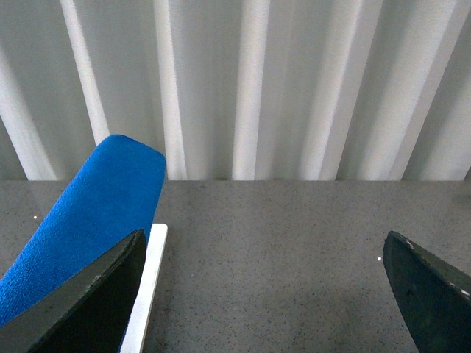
What depth does the camera see the blue towel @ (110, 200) at?
Answer: 32.3 cm.
how much left or right till im lined up with the blue towel
Answer: Left 14.7 cm.
